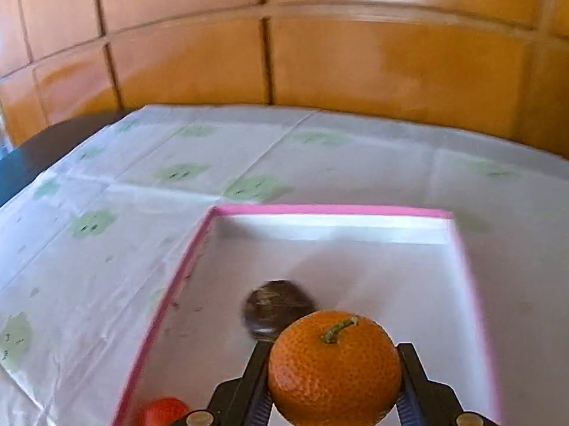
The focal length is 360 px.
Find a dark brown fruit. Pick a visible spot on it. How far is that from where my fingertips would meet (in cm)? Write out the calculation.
Where the fingertips would meet: pixel (332, 350), depth ≈ 13.1 cm
Dark brown fruit: pixel (277, 306), depth ≈ 20.4 cm
Forward = object depth - fingertip depth = 20.4 - 13.1 = 7.3 cm
Right of the fingertips ≈ -3.2 cm
Down from the fingertips ≈ -0.6 cm
Straight-line distance = √(forward² + right² + down²) = √(7.3² + (-3.2)² + (-0.6)²) = 8.0 cm
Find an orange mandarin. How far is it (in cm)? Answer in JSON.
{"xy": [334, 374], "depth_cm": 8.7}
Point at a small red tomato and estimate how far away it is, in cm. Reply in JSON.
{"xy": [163, 414], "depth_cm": 15.4}
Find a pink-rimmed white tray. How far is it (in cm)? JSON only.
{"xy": [336, 213], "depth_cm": 26.8}
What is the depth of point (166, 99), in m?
0.587
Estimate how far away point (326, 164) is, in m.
0.371
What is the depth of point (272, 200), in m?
0.325
